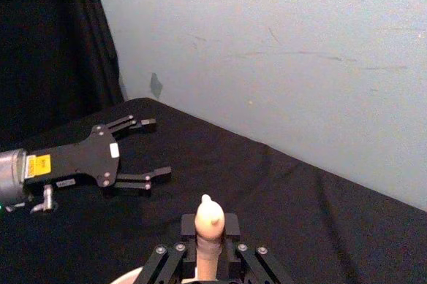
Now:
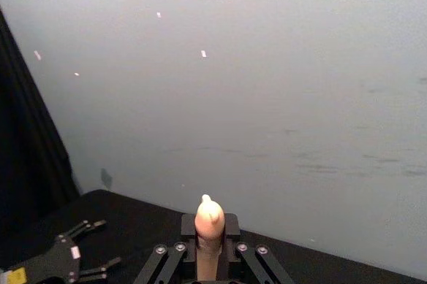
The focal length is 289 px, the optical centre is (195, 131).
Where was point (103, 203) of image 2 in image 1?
[149, 111]
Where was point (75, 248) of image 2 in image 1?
[115, 145]
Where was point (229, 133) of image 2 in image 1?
[346, 31]
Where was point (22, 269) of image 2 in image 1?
[48, 156]
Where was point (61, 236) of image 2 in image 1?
[98, 128]
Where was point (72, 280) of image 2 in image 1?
[106, 183]
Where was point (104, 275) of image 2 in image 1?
[148, 185]
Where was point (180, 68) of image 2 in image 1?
out of view
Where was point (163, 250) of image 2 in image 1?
on the gripper
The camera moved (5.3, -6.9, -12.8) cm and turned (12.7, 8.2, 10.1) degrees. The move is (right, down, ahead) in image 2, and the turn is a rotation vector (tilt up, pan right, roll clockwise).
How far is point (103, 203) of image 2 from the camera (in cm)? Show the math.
Same point in image 1: (149, 111)
Lens distortion: small
With the camera's turn undone = (149, 111) rotated by (-12.7, -8.2, -10.1) degrees = (107, 188)
Shift in y = 188 - 203 = -15 px
Pixels from centre = 188 - 131 = 57 px
Depth = (focal length * move down - pixels from centre * move ahead) / shift = (289 * (-6.9) - 57 * (-12.8)) / (-15) = (-1994.1 - (-729.6)) / (-15) = -1264.5 / (-15) = 84.3 cm
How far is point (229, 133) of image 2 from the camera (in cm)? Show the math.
Same point in image 1: (346, 31)
Lens distortion: small
With the camera's turn undone = (346, 31) rotated by (-12.7, -8.2, -10.1) degrees = (278, 83)
Shift in y = 83 - 133 = -50 px
Pixels from centre = 83 - 131 = -48 px
Depth = (focal length * move down - pixels from centre * move ahead) / shift = (289 * (-6.9) - (-48) * (-12.8)) / (-50) = (-1994.1 - 614.4) / (-50) = -2608.5 / (-50) = 52.2 cm
